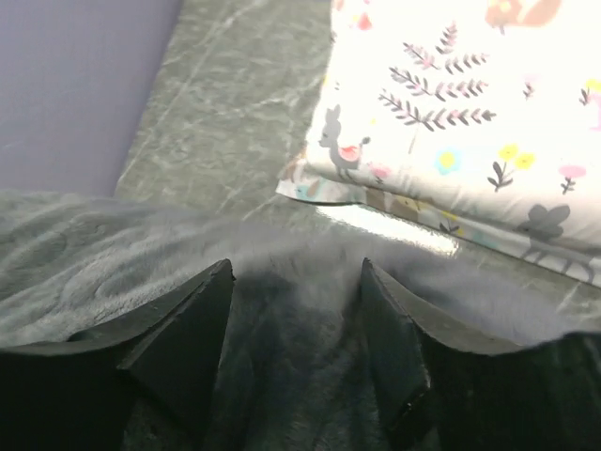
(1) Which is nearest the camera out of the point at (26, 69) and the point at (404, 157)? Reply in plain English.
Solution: Of the point at (404, 157) and the point at (26, 69), the one nearer the lens is the point at (404, 157).
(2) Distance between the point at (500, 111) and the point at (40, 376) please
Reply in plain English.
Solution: The 3D distance between the point at (500, 111) and the point at (40, 376) comes to 34cm.
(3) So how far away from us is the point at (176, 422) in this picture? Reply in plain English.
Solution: From the viewpoint of this photo, the point at (176, 422) is 9cm away.
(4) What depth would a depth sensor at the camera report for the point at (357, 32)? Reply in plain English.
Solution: From the viewpoint of this photo, the point at (357, 32) is 39cm away.
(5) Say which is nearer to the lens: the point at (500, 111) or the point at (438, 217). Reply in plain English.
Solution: Of the point at (500, 111) and the point at (438, 217), the camera is closer to the point at (500, 111).
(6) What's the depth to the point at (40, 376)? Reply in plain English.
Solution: The point at (40, 376) is at a depth of 5cm.
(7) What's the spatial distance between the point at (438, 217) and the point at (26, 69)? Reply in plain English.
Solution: The segment joining the point at (438, 217) and the point at (26, 69) has a length of 62cm.
